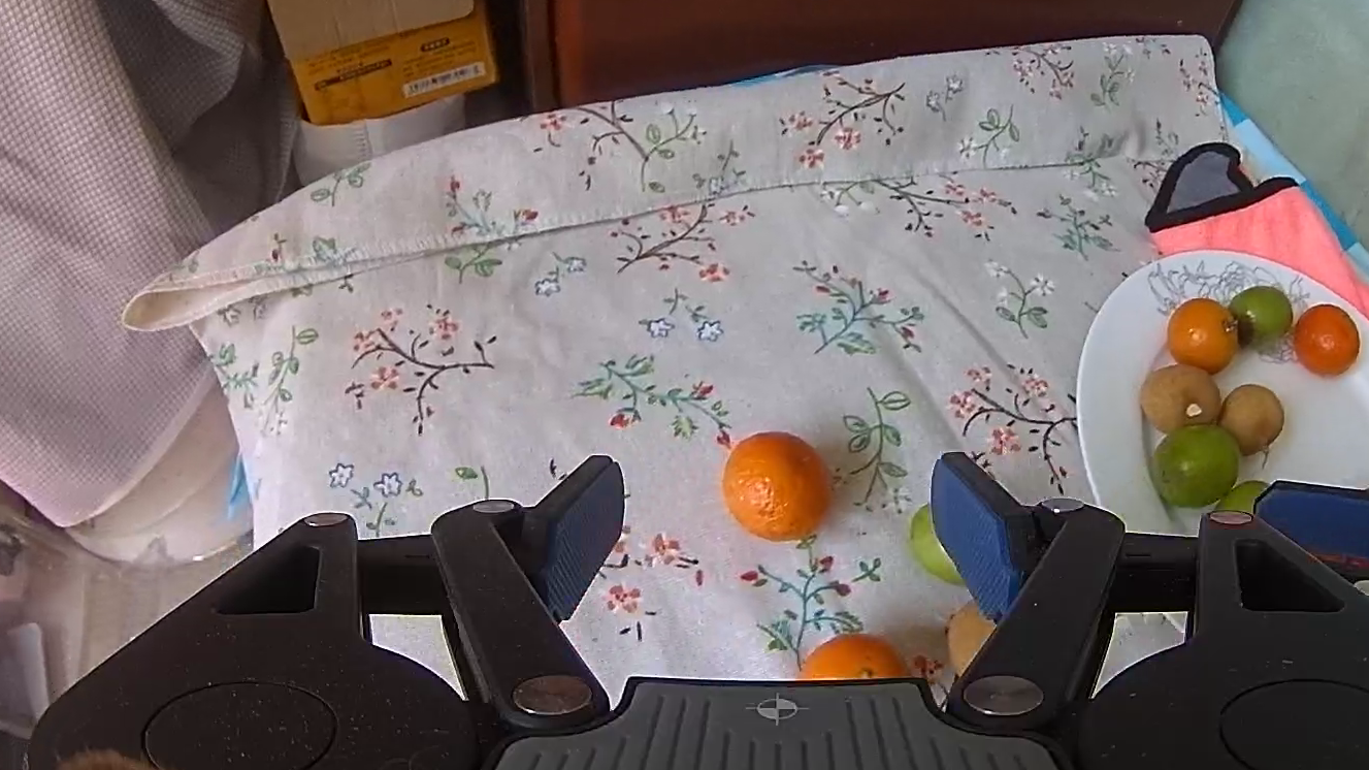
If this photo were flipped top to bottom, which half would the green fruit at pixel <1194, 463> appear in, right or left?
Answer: right
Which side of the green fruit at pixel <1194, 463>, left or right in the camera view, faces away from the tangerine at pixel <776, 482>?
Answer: right
